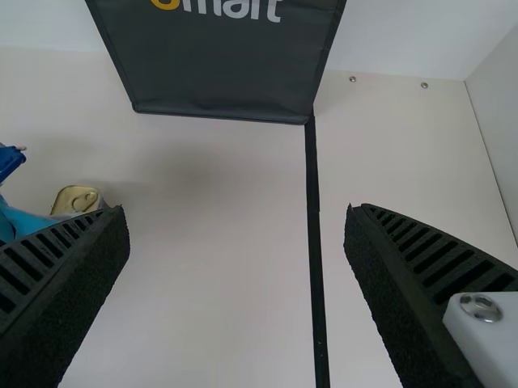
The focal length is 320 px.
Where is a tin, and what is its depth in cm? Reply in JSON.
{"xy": [77, 200], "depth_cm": 40.8}
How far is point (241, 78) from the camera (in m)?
0.461
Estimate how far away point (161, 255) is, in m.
0.432
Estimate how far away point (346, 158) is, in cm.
51.9
